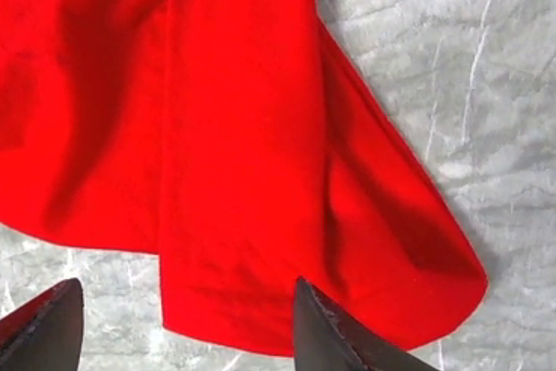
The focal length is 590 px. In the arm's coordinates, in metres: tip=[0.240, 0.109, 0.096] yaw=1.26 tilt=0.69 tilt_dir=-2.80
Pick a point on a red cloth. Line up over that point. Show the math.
Red cloth: at (85, 55)
Spot straight below the gripper: (286, 211)
Offset right in the image ≈ -0.074 m
Offset up in the image ≈ 0.052 m
Image right, in the arm's axes = (cos(yaw), sin(yaw)) = (cos(1.26), sin(1.26)) = (0.306, 0.952)
Image up, in the arm's axes = (-sin(yaw), cos(yaw)) = (-0.952, 0.306)
Move = offset right × image right + offset up × image up = -0.074 × (0.306, 0.952) + 0.052 × (-0.952, 0.306) = (-0.072, -0.055) m
Target = tip + move = (0.240, 0.109) + (-0.072, -0.055) = (0.168, 0.054) m
Distance to move = √((-0.072)² + (-0.055)²) = 0.091 m
Lined up already (within 0.02 m)? 0.091 ≥ 0.02, so no
